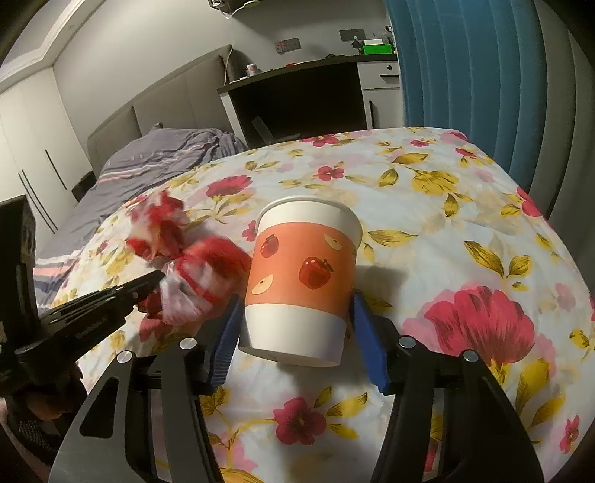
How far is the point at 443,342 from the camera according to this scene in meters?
0.11

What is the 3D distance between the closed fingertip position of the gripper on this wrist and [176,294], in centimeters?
8.8

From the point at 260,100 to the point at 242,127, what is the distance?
28.7 centimetres

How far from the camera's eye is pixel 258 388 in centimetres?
12.0

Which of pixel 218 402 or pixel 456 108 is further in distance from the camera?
pixel 456 108

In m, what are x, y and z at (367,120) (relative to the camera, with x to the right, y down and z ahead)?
(0.375, -0.644, 1.036)

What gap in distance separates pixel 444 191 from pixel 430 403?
226 millimetres

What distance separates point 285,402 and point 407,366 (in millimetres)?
82

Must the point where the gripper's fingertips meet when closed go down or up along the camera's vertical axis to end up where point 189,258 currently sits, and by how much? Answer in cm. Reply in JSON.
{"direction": "up", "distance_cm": 2.6}

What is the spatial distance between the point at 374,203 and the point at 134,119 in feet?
6.81

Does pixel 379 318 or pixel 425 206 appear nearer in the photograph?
pixel 379 318

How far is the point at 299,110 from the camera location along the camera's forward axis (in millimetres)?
1256

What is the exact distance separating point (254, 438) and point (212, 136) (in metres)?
1.43

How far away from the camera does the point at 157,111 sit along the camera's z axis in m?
1.30

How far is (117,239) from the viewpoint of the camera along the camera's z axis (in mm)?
328

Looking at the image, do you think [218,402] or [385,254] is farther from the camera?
[385,254]

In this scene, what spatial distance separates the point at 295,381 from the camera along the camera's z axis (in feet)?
0.39

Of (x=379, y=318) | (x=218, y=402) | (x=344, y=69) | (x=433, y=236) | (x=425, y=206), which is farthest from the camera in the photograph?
(x=344, y=69)

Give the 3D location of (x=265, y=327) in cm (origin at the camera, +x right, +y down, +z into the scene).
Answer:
(-1.3, 3.7, 9.7)

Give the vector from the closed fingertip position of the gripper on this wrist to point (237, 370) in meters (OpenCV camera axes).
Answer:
(-0.040, 0.048, 0.002)

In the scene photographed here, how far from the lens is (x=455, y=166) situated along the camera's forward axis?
0.773 feet

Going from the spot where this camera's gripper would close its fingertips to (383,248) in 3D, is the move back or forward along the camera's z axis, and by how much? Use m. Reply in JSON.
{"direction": "forward", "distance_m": 0.047}

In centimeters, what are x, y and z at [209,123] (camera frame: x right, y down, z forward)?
(-58.1, -80.3, 130.5)

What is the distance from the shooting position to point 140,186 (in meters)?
0.95

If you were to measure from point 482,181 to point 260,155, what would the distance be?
0.36 m

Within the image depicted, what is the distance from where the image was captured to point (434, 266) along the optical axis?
15.0 cm

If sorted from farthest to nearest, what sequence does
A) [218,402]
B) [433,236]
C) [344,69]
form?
[344,69], [433,236], [218,402]
